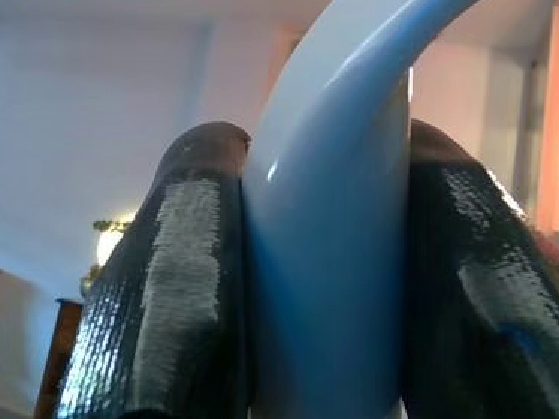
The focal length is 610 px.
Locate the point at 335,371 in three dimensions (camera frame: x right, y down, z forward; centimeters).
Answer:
(0.6, 1.9, 7.4)

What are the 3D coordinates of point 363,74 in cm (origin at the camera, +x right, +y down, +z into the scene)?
(0.9, -1.4, 6.3)

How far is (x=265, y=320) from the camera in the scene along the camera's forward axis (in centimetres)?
7.2

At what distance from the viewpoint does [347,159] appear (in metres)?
0.064

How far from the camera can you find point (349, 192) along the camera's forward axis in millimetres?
66

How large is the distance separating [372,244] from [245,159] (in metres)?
0.019

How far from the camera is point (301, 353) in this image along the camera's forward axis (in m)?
0.073

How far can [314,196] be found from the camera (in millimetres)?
66

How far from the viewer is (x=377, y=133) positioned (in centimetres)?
6.4

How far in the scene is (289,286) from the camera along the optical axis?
7.0 centimetres

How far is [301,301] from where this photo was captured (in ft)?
0.230

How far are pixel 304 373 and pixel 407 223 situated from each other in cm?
2.1

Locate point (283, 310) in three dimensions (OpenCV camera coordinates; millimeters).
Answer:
(0, 11, 71)

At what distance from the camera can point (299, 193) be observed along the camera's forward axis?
66 mm

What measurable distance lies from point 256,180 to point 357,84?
0.63 inches
